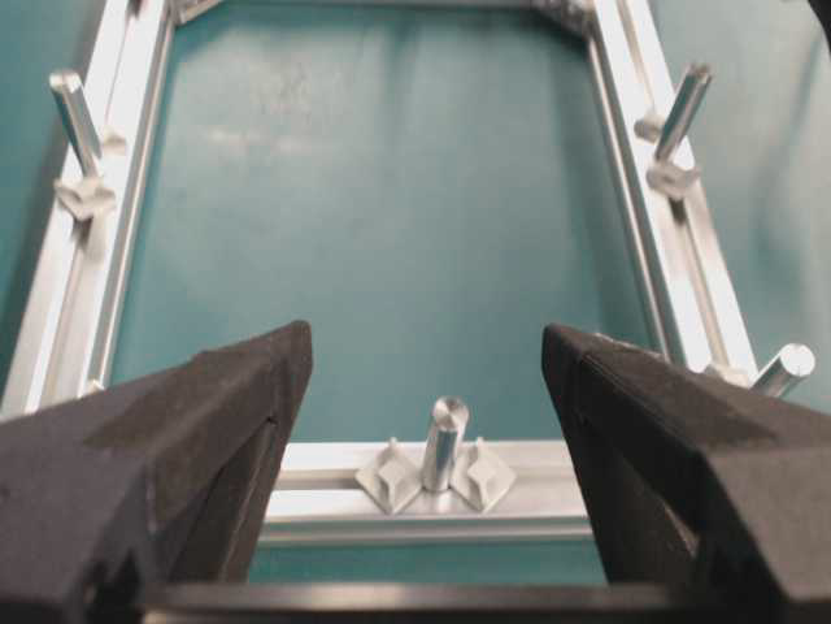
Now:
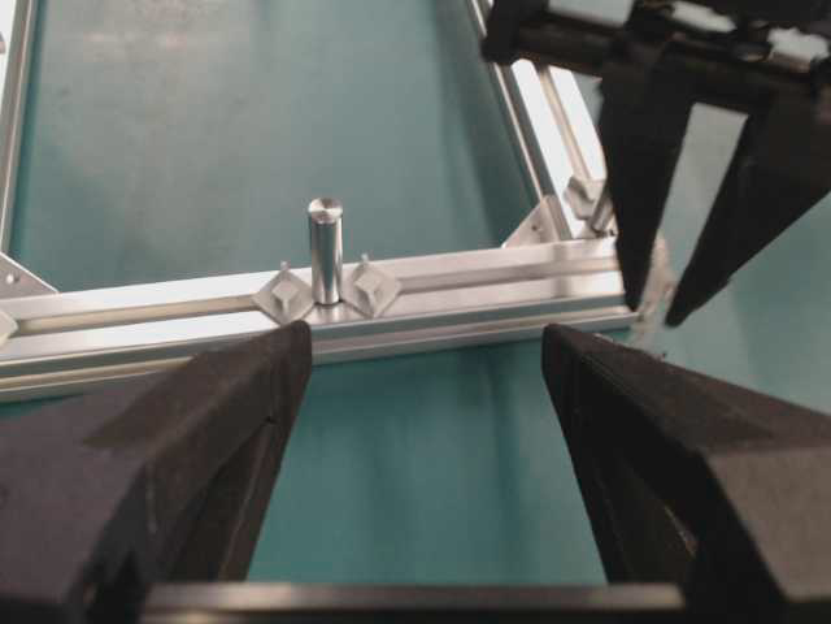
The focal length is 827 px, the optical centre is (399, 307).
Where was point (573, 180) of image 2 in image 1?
[710, 368]
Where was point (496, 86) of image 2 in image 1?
[628, 232]
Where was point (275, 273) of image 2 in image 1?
[382, 448]
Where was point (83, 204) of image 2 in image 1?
[189, 326]
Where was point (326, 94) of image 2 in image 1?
[448, 220]
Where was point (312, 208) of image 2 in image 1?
[436, 407]
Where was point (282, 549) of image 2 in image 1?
out of view
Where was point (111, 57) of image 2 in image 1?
[230, 159]
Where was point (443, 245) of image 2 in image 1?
hidden
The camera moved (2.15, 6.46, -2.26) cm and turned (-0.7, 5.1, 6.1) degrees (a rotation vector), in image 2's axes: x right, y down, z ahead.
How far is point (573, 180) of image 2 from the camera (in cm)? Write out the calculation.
Same point in image 1: (710, 368)
Lens distortion: small
With the camera's turn undone = (710, 368) rotated by (0.7, -5.1, -6.1) degrees = (632, 328)
Disparity in y = 328 - 180 = 148 px
Pixels from centre = 328 - 307 = 21 px
Depth = (focal length · move down - pixels from centre · move ahead) / disparity = (827 · 6.46 - 21 · (-2.26)) / 148 = (5342.42 - (-47.46)) / 148 = 5389.88 / 148 = 36.4 cm
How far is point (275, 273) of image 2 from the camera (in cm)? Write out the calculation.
Same point in image 1: (382, 448)
Lens distortion: small
With the camera's turn undone = (382, 448) rotated by (0.7, -5.1, -6.1) degrees = (323, 443)
Disparity in y = 443 - 273 = 170 px
Pixels from centre = 443 - 307 = 136 px
Depth = (focal length · move down - pixels from centre · move ahead) / disparity = (827 · 6.46 - 136 · (-2.26)) / 170 = (5342.42 - (-307.36)) / 170 = 5649.78 / 170 = 33.2 cm
